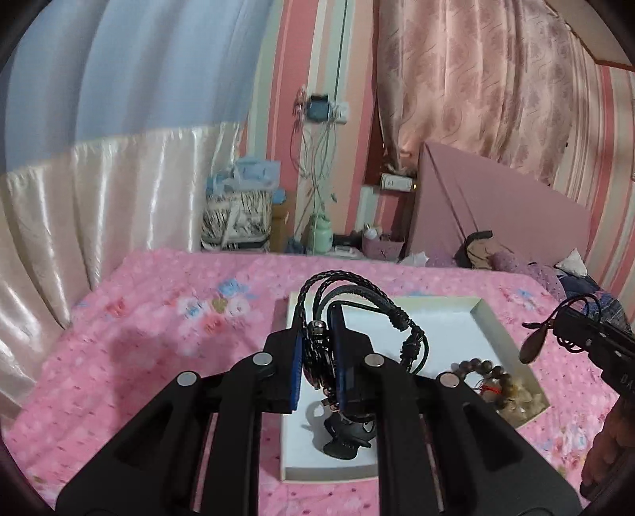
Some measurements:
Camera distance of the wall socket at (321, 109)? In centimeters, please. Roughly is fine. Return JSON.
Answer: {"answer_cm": 89}
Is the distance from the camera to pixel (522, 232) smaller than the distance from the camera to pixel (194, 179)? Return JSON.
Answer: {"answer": false}
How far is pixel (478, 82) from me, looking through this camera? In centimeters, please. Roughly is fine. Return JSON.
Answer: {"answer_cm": 75}
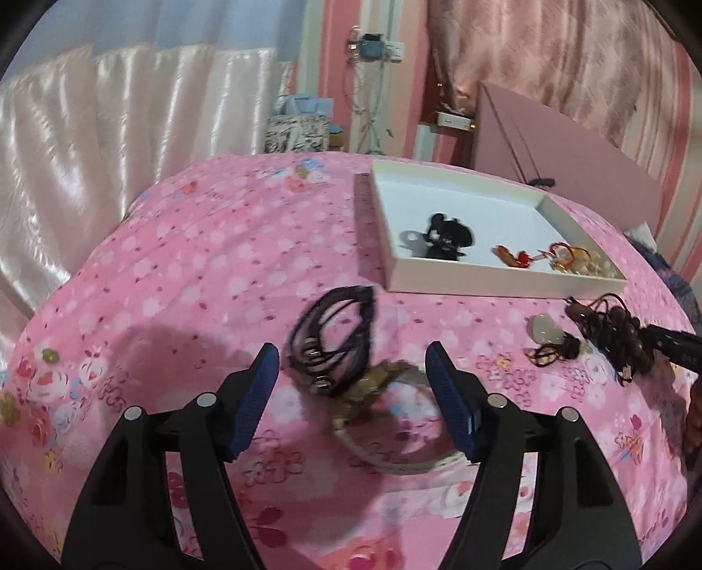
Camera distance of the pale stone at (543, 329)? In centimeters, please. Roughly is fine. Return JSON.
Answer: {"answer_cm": 18}
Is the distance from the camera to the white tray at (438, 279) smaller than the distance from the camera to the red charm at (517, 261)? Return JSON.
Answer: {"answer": true}
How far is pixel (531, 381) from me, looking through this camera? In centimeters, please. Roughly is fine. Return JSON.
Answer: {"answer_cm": 15}
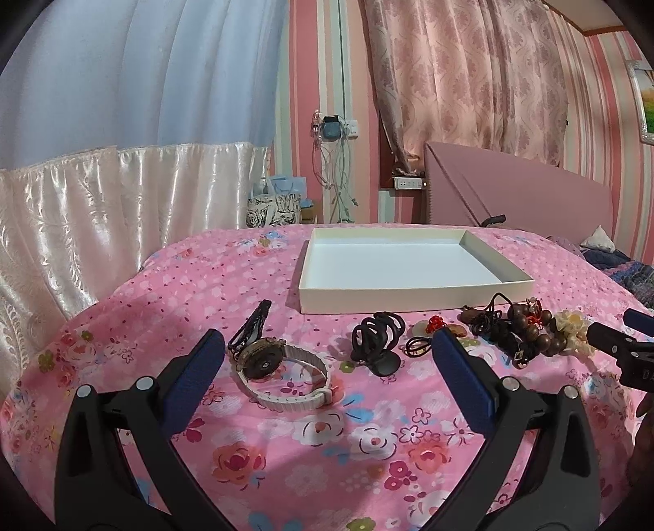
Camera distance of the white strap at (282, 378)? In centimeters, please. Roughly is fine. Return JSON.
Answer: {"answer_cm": 20}
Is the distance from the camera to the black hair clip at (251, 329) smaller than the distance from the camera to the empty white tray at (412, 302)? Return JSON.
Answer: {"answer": true}
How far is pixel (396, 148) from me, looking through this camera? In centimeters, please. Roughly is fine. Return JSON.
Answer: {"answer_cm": 114}
